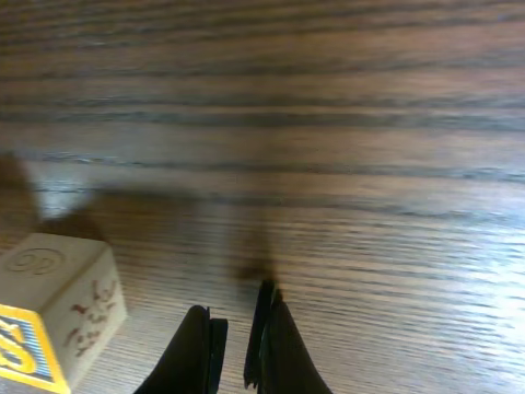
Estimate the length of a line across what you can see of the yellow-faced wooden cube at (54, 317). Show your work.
True span ~ 4.0 cm
Opposite edges: (7, 253), (90, 365)
Span in pixels = sqrt((90 - 7)**2 + (365 - 253)**2) = 139 px
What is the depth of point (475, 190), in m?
0.071
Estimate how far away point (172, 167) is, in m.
0.091
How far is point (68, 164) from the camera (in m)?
0.102
